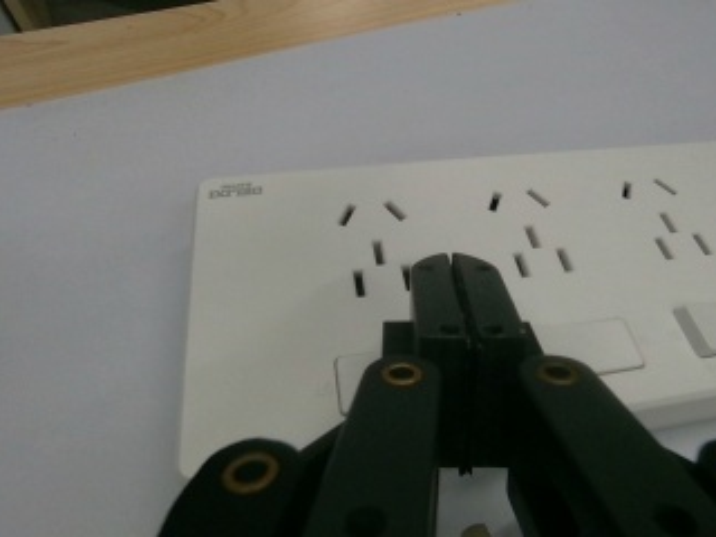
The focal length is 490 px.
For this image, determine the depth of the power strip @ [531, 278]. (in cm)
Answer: The power strip @ [531, 278] lies at roughly 12.6 cm from the camera.
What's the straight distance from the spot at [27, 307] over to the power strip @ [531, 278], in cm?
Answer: In the real scene, the spot at [27, 307] and the power strip @ [531, 278] are separated by 14.5 cm, point to point.
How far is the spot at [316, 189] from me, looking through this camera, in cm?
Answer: The spot at [316, 189] sits 14.4 cm from the camera.
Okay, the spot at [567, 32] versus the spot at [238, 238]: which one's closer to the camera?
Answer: In the depth comparison of the spot at [567, 32] and the spot at [238, 238], the closer one is the spot at [238, 238].
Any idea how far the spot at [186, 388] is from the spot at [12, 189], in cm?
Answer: The spot at [186, 388] and the spot at [12, 189] sit about 11.9 cm from each other.
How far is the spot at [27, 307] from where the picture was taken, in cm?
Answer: Relative to the camera, the spot at [27, 307] sits at a depth of 15.0 cm.
